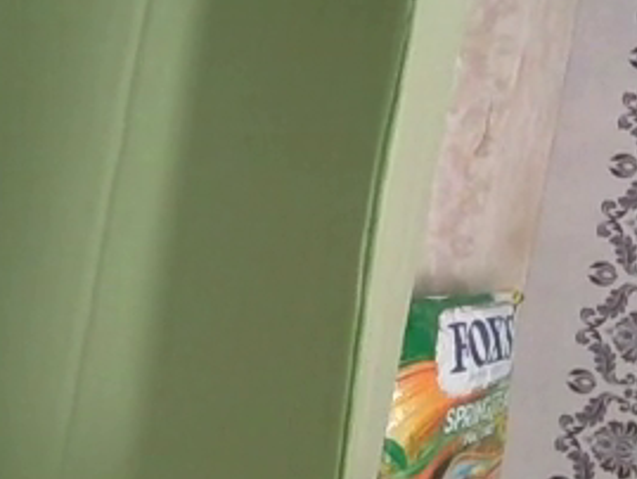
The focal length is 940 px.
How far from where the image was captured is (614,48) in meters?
0.509

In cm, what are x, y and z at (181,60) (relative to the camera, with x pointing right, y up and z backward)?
(-2.0, 2.6, -13.4)

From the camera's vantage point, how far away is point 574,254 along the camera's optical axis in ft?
1.685

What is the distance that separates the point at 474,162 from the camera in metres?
0.418

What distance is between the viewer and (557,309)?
0.516m

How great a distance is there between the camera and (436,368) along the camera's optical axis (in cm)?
35.4

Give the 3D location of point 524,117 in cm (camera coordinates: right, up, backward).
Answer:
(10.4, 6.2, -46.9)

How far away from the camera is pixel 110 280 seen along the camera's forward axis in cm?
14.2

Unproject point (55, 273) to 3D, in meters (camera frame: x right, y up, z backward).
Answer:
(-0.041, -0.005, -0.147)

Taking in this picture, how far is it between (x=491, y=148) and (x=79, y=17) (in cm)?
31.4

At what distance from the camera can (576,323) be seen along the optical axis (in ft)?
1.679

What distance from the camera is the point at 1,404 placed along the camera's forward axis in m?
0.154

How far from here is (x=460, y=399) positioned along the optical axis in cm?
37.3
